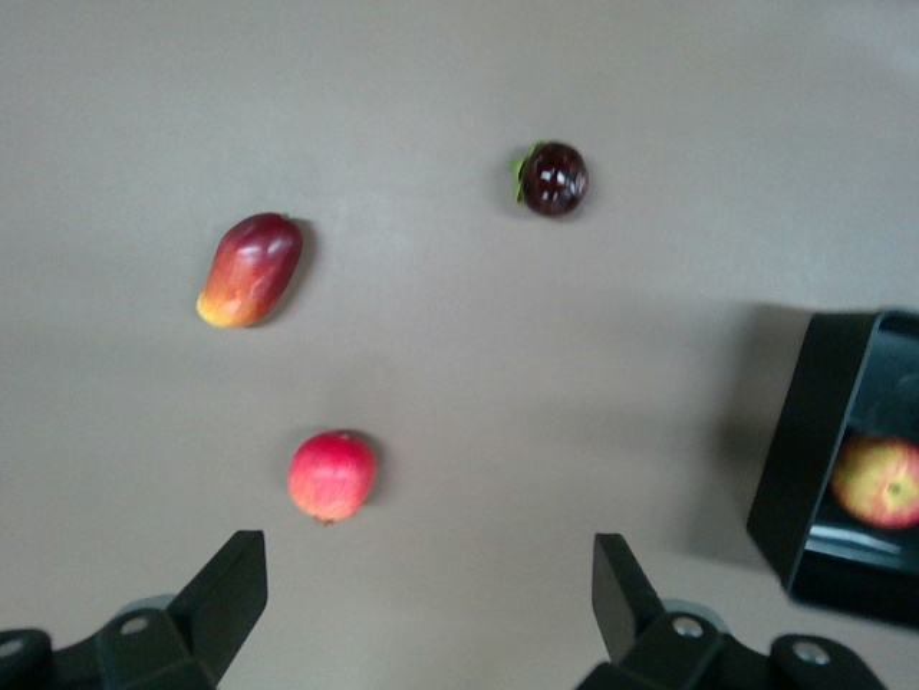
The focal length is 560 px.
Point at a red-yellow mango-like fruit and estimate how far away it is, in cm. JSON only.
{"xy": [249, 270], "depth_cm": 48.0}
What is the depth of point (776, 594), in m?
0.544
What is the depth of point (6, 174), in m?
0.542
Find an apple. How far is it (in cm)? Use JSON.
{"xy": [878, 482], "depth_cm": 45.1}
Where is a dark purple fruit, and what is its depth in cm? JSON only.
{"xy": [554, 180], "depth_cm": 45.2}
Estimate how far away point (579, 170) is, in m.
0.454
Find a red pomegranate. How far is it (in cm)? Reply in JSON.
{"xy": [330, 476], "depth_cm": 49.1}
